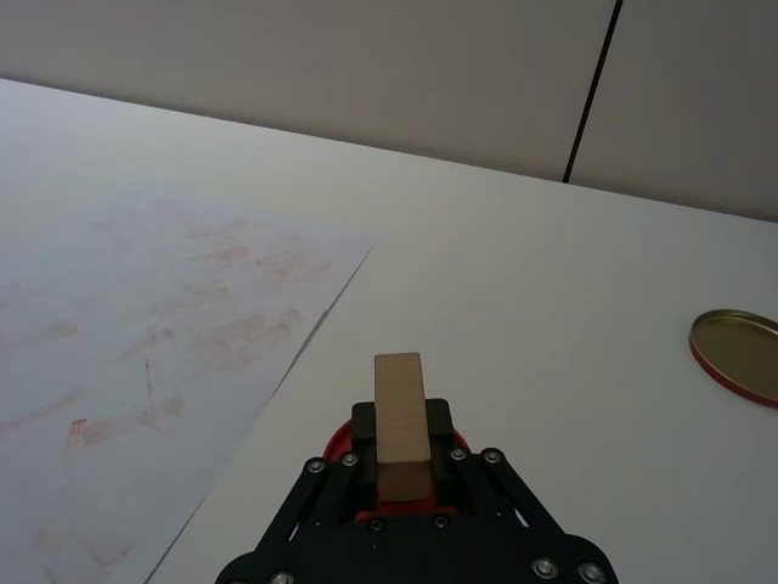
the wooden stamp width estimate = 17 mm
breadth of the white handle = no white handle in this image
